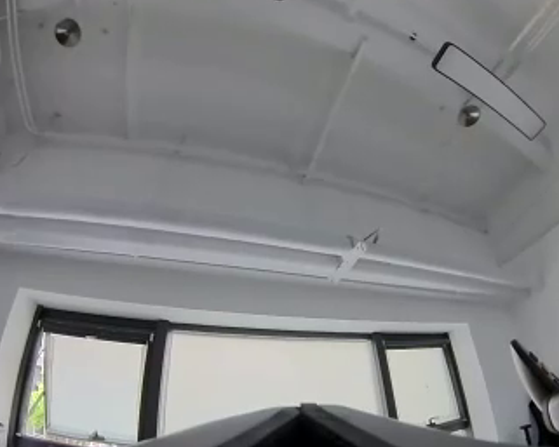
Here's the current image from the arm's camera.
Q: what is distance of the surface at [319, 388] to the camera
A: 163.6 cm
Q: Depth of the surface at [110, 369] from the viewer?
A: 144.5 cm
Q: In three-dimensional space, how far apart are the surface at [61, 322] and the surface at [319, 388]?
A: 188.9 cm
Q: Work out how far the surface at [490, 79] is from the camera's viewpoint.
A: 139.9 cm
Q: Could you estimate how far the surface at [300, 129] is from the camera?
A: 232.2 cm
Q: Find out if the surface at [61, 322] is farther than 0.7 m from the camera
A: yes
